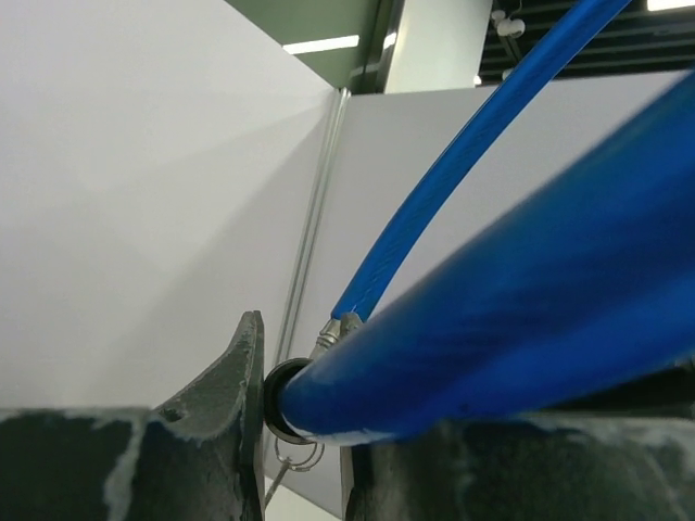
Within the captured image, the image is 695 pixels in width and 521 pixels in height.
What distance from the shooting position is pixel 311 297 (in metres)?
1.148

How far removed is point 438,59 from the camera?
6.485 ft

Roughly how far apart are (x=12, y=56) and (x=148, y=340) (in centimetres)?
49.4

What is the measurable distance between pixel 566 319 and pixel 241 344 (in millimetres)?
75

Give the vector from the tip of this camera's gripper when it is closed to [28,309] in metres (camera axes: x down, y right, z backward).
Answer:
(0.054, -0.461, -0.512)

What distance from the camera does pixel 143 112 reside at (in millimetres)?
767

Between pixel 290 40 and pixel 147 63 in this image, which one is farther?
pixel 290 40

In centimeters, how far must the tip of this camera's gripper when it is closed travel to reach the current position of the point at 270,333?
99.7

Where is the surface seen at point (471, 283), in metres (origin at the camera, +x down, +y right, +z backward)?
(0.003, 0.016, -0.060)

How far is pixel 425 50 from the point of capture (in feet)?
6.145

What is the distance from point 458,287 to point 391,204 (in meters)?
1.017

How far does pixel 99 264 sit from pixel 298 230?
19.98 inches

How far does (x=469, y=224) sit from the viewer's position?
94.6 centimetres

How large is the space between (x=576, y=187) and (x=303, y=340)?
1.102 m

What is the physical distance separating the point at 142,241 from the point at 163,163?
0.472 feet

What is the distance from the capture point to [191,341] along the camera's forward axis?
925 millimetres

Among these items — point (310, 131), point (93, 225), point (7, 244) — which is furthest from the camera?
point (310, 131)

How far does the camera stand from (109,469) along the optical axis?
0.035 m

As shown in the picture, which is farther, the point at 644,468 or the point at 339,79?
the point at 339,79

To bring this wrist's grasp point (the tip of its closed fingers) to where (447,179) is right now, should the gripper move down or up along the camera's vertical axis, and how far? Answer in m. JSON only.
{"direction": "up", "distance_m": 0.048}

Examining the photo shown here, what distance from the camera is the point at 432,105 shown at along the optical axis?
3.457ft

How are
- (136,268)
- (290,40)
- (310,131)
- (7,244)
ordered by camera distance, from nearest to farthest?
(7,244), (136,268), (310,131), (290,40)

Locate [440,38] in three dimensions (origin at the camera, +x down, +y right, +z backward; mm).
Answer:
(-916, 379, -1963)

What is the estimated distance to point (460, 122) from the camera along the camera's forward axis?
1.007 meters

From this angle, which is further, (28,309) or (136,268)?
(136,268)

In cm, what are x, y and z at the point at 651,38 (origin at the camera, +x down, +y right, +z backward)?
(-111.8, 152.1, -246.1)

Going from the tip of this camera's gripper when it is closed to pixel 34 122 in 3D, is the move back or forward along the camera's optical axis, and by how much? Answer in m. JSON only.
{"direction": "forward", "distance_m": 0.481}
